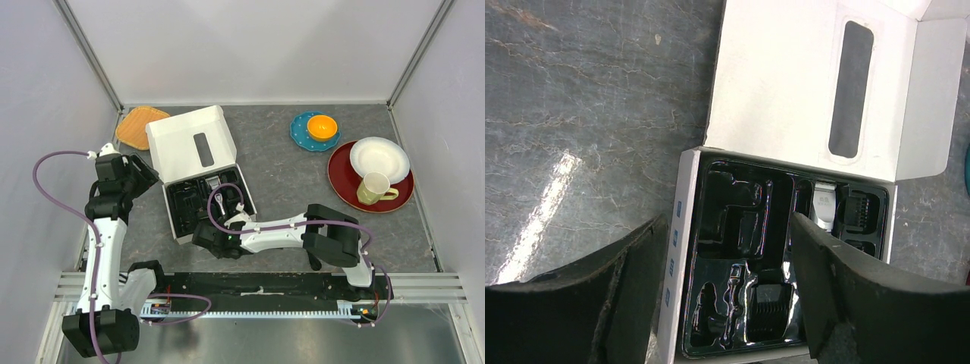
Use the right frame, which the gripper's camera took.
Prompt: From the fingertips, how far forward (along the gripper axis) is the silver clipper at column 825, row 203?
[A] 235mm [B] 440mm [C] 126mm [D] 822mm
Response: [C]

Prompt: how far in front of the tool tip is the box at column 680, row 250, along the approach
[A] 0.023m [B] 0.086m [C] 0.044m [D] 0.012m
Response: [C]

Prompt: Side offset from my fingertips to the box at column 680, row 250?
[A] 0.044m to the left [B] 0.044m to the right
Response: [A]

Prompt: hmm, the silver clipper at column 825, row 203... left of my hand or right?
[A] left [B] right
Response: [B]

